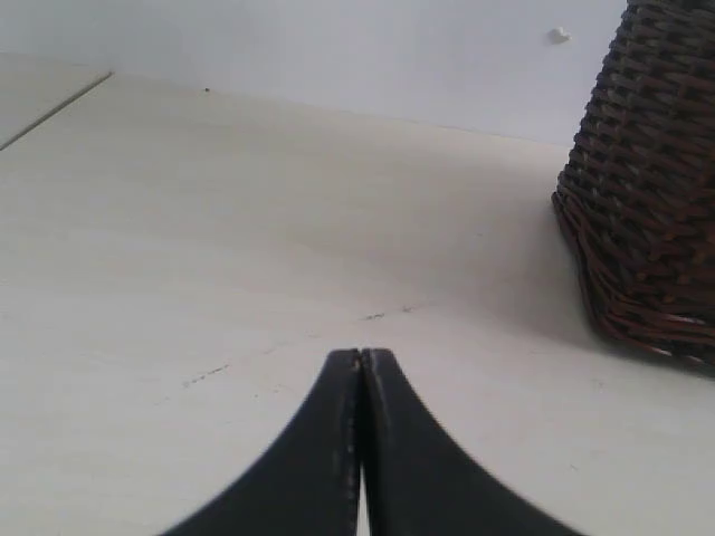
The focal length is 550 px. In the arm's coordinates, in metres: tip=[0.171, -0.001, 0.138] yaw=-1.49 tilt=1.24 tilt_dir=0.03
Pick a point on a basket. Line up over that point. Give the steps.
Basket: pixel (654, 190)
Going straight down, the gripper lands: below the picture
Offset right in the picture ≈ 0.206 m
Offset up in the picture ≈ 0.232 m
Picture right, in the arm's axes = (cos(yaw), sin(yaw)) = (cos(-1.49), sin(-1.49)) = (0.081, -0.997)
Picture up, in the arm's axes = (-sin(yaw), cos(yaw)) = (0.997, 0.081)
Move = offset right × picture right + offset up × picture up = 0.206 × (0.081, -0.997) + 0.232 × (0.997, 0.081) = (0.248, -0.187) m
Target = tip + move = (0.171, -0.001) + (0.248, -0.187) = (0.419, -0.188) m
Distance to move = √(0.248² + (-0.187)²) = 0.311 m
Already lined up (within 0.02 m)? 0.311 ≥ 0.02, so no
